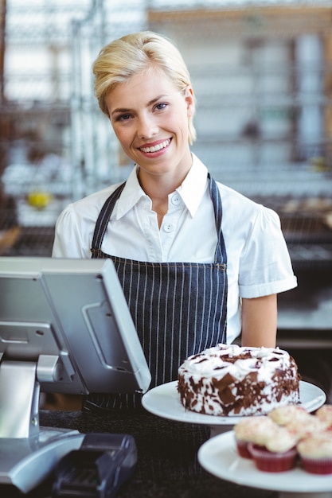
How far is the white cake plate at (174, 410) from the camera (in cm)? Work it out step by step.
Endpoints: (141, 403), (323, 403)
Physical size ≈ 32.7 cm
Size in the image = 323 - 141 = 182 px
Focal length ≈ 760 px
Depth = focal length * physical size / size in the image = 760 * 32.7 / 182 = 136.5 cm
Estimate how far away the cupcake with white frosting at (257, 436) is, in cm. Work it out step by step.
Endpoints: (238, 453), (273, 421)
Physical size ≈ 7.0 cm
Size in the image = sqrt((273 - 238)^2 + (453 - 421)^2) = 47 px
Depth = focal length * physical size / size in the image = 760 * 7.0 / 47 = 113.2 cm
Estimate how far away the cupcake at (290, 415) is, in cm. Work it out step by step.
Endpoints: (272, 420), (302, 407)
Physical size ≈ 5.0 cm
Size in the image = sqrt((302 - 272)^2 + (420 - 407)^2) = 33 px
Depth = focal length * physical size / size in the image = 760 * 5.0 / 33 = 115.2 cm
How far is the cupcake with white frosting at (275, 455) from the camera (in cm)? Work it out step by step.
Endpoints: (248, 449), (296, 450)
Physical size ≈ 6.7 cm
Size in the image = sqrt((296 - 248)^2 + (450 - 449)^2) = 48 px
Depth = focal length * physical size / size in the image = 760 * 6.7 / 48 = 106.1 cm
